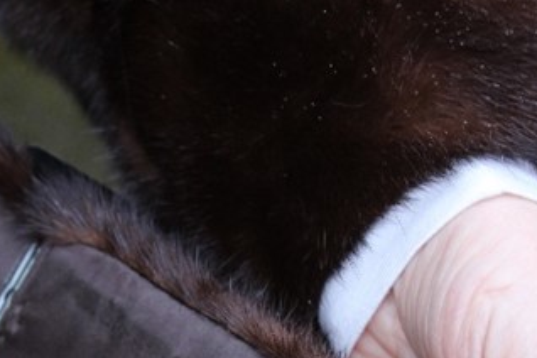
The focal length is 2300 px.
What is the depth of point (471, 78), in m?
0.611
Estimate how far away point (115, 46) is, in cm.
65.0
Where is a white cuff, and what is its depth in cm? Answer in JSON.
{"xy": [412, 233], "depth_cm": 60.8}
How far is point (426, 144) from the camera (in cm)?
60.4
